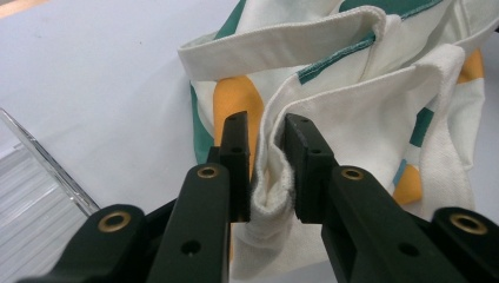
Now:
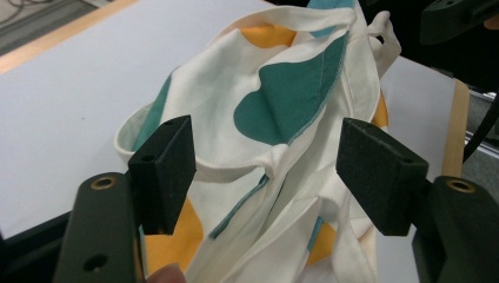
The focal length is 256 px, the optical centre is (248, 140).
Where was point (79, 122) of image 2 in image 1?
[136, 44]
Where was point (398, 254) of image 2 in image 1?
hidden
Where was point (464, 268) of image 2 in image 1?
on the gripper
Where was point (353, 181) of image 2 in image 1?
on the gripper
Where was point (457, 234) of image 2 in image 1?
on the gripper
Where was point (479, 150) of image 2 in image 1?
out of view
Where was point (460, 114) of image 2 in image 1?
out of view
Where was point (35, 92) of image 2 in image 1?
[95, 14]
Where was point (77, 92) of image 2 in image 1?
[134, 18]
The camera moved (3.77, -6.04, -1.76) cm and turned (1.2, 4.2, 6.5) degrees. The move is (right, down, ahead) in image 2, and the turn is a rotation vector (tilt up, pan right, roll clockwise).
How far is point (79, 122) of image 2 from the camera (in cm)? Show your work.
In image 1: (136, 44)
Lens distortion: small
Corrected for the turn = (136, 44) rotated by (-1.2, -4.2, -6.5) degrees = (103, 61)
Disparity in y = 61 − 122 = -61 px
Pixels from centre = 61 − 140 = -79 px
Depth = (focal length × move down − pixels from centre × move ahead) ÷ disparity = (256 × (-6.04) − (-79) × (-1.76)) ÷ (-61) = (-1546.24 − 139.04) ÷ (-61) = -1685.28 ÷ (-61) = 27.6 cm
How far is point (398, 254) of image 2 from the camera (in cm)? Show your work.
In image 1: hidden, so can't triangulate
Estimated depth ≈ 23.8 cm
